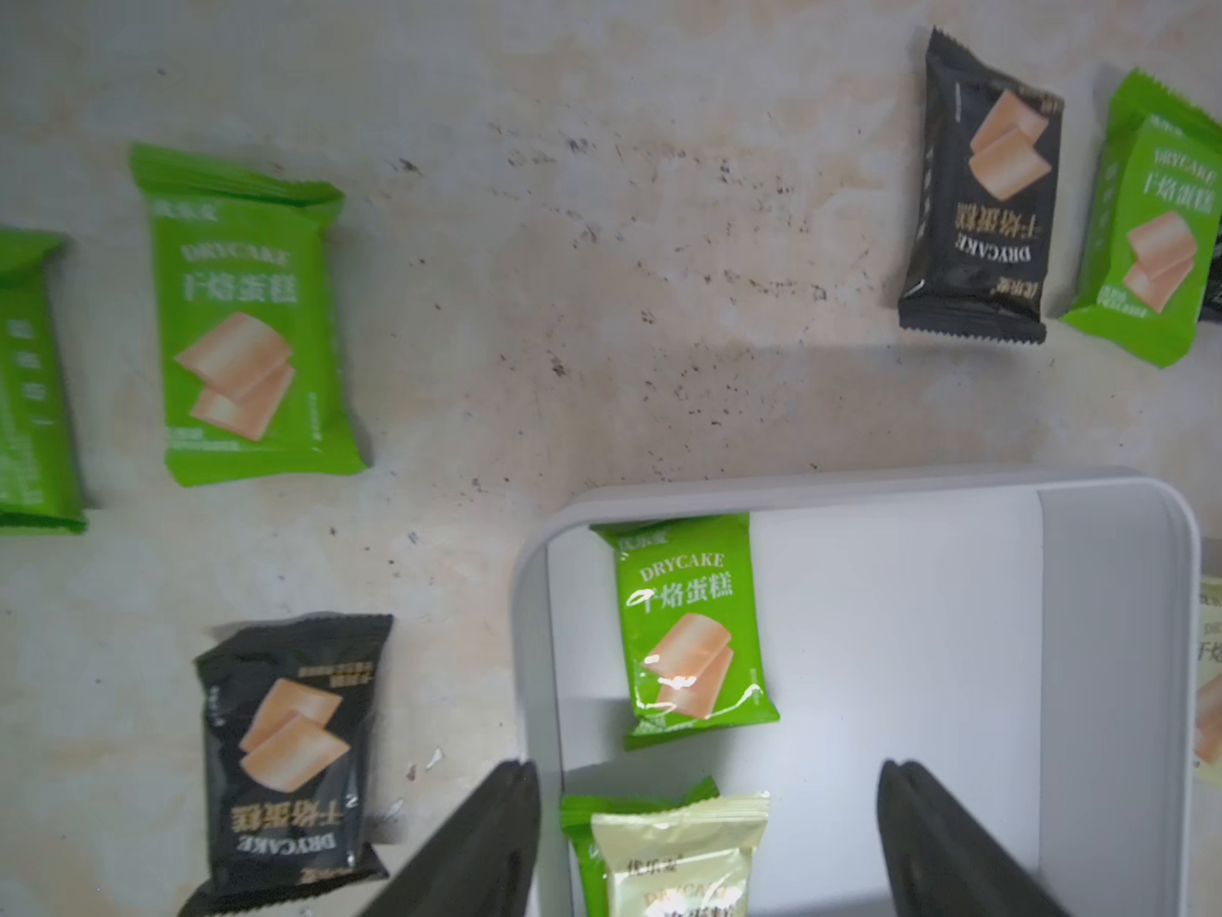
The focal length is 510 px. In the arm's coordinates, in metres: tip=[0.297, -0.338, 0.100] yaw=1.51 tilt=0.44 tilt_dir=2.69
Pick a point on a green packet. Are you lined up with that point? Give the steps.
Green packet: at (690, 627)
Going straight down, the gripper lands at: (653, 645)
Gap right in the picture ≈ 0.012 m
Gap up in the picture ≈ 0.004 m
Picture right, in the arm's axes = (cos(yaw), sin(yaw)) = (cos(1.51), sin(1.51)) = (0.061, 0.998)
Picture up, in the arm's axes = (-sin(yaw), cos(yaw)) = (-0.998, 0.061)
Move = gap right · picture right + gap up · picture up = 0.012 · (0.061, 0.998) + 0.004 · (-0.998, 0.061) = (-0.003, 0.012) m
New position = tip + move = (0.297, -0.338) + (-0.003, 0.012) = (0.294, -0.326) m
Distance to move = √((-0.003)² + 0.012²) = 0.012 m
Lined up (within 0.02 m)? 0.012 < 0.02, so yes
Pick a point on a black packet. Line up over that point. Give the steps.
Black packet: at (288, 746)
Going straight down, the gripper lands at: (653, 645)
Gap right in the picture ≈ -0.108 m
Gap up in the picture ≈ -0.031 m
Picture right, in the arm's axes = (cos(yaw), sin(yaw)) = (cos(1.51), sin(1.51)) = (0.061, 0.998)
Picture up, in the arm's axes = (-sin(yaw), cos(yaw)) = (-0.998, 0.061)
Move = gap right · picture right + gap up · picture up = -0.108 · (0.061, 0.998) + (-0.031) · (-0.998, 0.061) = (0.024, -0.110) m
New position = tip + move = (0.297, -0.338) + (0.024, -0.110) = (0.321, -0.448) m
Distance to move = √(0.024² + (-0.110)²) = 0.113 m
Lined up before the move (within 0.02 m)? 0.113 ≥ 0.02, so no
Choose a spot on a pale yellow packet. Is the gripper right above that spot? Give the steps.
Pale yellow packet: at (677, 857)
Going straight down, the gripper lands at: (653, 645)
Gap right in the picture ≈ 0.005 m
Gap up in the picture ≈ -0.057 m
Picture right, in the arm's axes = (cos(yaw), sin(yaw)) = (cos(1.51), sin(1.51)) = (0.061, 0.998)
Picture up, in the arm's axes = (-sin(yaw), cos(yaw)) = (-0.998, 0.061)
Move = gap right · picture right + gap up · picture up = 0.005 · (0.061, 0.998) + (-0.057) · (-0.998, 0.061) = (0.057, 0.002) m
New position = tip + move = (0.297, -0.338) + (0.057, 0.002) = (0.354, -0.336) m
Distance to move = √(0.057² + 0.002²) = 0.057 m
Lined up (within 0.02 m)? 0.057 ≥ 0.02, so no
